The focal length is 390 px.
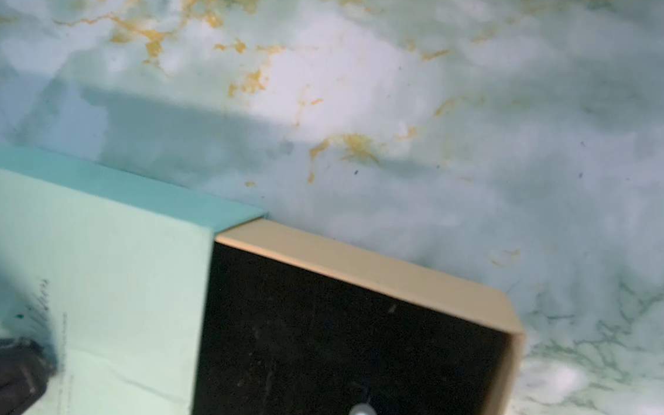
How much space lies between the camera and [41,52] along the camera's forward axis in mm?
144

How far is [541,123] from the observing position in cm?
11.3

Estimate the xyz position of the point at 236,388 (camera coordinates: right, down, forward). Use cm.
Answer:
(-2.8, 5.0, 11.2)

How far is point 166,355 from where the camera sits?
0.104m

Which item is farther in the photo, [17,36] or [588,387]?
[17,36]

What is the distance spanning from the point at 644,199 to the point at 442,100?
6.1cm

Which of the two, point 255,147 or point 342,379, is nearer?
point 342,379

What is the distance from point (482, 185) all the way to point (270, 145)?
2.62 inches

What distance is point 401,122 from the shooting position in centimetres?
12.1

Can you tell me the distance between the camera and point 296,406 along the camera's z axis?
110 millimetres

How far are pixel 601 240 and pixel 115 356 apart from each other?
0.465 feet

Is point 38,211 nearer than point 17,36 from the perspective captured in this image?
Yes

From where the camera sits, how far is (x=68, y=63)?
0.142 meters

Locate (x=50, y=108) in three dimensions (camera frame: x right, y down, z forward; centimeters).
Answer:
(-10.1, -3.2, 14.5)

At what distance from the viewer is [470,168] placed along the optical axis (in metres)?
0.118

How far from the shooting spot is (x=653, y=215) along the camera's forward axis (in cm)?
10.9

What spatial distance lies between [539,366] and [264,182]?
0.336 feet
